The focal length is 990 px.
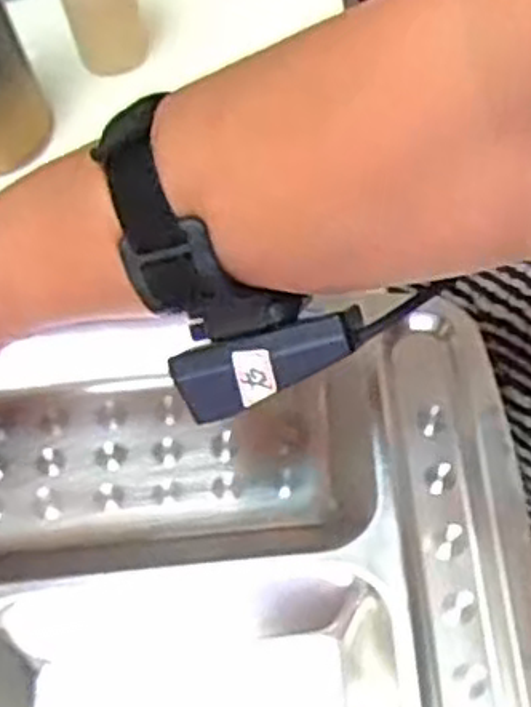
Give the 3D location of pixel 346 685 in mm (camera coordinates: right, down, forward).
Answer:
(31, 127, 373)

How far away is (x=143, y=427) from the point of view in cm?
44.8

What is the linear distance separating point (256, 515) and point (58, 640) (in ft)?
0.304

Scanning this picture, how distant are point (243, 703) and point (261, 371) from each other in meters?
0.131

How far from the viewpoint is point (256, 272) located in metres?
0.331

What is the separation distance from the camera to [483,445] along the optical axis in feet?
1.317

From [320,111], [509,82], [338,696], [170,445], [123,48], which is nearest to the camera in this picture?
[509,82]

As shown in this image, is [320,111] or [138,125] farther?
[138,125]

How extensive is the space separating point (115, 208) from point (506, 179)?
0.425 ft

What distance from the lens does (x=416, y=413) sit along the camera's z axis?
0.420 m

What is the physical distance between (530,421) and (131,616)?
21.4 centimetres

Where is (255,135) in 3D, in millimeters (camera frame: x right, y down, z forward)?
(-3, -65, 295)

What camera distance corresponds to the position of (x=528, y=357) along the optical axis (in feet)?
1.543

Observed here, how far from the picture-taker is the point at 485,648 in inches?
14.26

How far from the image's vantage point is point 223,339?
0.359 meters

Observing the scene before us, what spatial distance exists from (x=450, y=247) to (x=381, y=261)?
2.3cm

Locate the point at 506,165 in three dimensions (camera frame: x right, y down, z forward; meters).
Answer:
(0.068, -0.053, 0.275)

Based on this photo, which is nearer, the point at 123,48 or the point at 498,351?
the point at 498,351

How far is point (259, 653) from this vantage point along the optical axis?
0.387 metres

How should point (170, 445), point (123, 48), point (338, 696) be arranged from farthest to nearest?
point (123, 48)
point (170, 445)
point (338, 696)

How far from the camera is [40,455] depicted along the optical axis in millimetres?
444

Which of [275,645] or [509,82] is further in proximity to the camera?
[275,645]

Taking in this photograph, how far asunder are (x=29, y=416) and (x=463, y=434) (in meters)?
0.195
